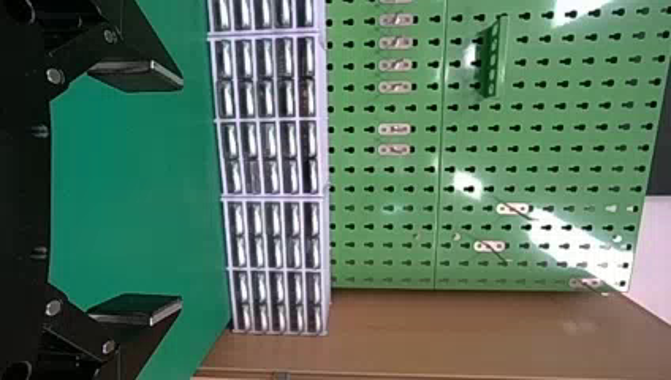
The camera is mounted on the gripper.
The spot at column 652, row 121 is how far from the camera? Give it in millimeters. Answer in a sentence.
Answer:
The spot at column 652, row 121 sits 780 millimeters from the camera.
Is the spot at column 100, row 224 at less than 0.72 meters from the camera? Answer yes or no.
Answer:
yes
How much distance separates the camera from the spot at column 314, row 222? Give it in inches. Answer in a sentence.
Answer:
The spot at column 314, row 222 lies at roughly 29.1 inches from the camera.
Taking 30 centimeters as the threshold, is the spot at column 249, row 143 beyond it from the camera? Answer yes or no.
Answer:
yes
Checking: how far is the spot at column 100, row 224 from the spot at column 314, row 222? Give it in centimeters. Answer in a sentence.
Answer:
The real-world distance between the spot at column 100, row 224 and the spot at column 314, row 222 is approximately 40.7 centimeters.
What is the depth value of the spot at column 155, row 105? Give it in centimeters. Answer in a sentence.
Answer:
From the lens, the spot at column 155, row 105 is about 51.3 centimeters away.
